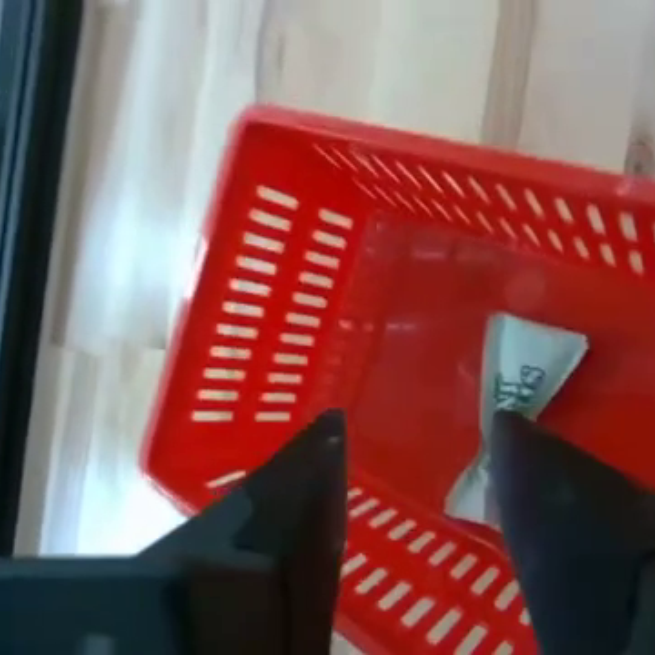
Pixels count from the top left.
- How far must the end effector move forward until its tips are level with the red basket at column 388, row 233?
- Close to 9.7 centimetres.
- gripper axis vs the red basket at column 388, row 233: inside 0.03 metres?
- Yep
